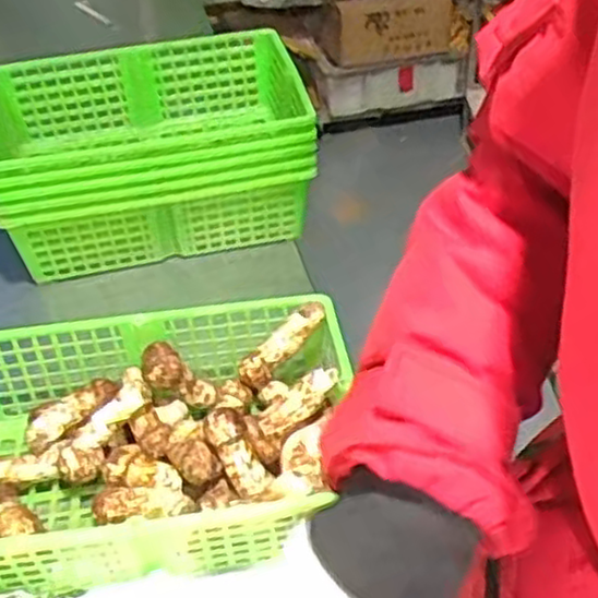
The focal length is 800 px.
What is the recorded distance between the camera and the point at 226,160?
0.805 metres

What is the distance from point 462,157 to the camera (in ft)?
7.519

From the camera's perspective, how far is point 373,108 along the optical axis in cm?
205.9

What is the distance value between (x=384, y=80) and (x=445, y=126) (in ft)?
0.941

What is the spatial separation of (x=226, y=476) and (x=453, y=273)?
0.310 meters

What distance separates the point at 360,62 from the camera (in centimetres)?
199.6

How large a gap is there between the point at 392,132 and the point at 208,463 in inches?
65.80

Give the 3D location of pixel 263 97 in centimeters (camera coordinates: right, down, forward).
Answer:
(-4.2, -23.6, 93.6)

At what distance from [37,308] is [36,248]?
0.241 ft

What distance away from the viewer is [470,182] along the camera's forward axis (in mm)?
424

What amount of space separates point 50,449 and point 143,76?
470mm

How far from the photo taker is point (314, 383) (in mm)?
637

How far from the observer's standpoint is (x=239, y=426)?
1.996 ft

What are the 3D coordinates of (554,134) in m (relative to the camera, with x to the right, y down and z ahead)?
(0.109, -0.070, 0.338)

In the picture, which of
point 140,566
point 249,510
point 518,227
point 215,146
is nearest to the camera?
point 518,227

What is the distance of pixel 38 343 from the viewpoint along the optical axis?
2.346ft

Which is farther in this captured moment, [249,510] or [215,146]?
[215,146]

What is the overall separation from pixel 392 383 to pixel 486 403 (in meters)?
0.045

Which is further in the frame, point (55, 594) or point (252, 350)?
point (252, 350)

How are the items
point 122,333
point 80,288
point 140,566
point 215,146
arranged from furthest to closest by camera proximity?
point 80,288 > point 215,146 > point 122,333 > point 140,566

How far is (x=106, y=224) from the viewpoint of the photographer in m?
0.848

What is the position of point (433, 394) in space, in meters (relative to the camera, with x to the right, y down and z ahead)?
(0.061, 0.043, 0.363)

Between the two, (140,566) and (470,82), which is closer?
(140,566)
